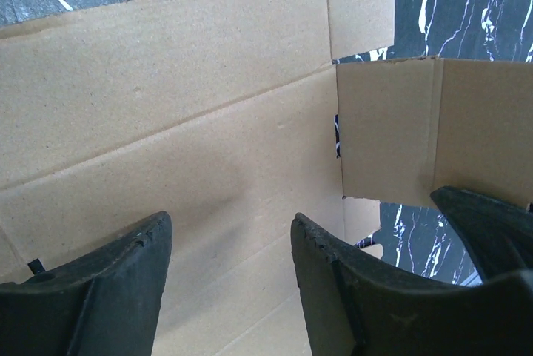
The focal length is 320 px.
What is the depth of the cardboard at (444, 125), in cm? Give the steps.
True size ≈ 6.5 cm
Edge pixels: (444, 185), (446, 60)
Size in pixels = √((446 − 444)² + (185 − 60)²) = 125 px
Depth = focal length × true size ÷ size in pixels = 320 × 6.5 ÷ 125 = 16.6 cm
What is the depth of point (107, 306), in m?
0.075
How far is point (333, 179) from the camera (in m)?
0.215
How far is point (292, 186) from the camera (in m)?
0.193
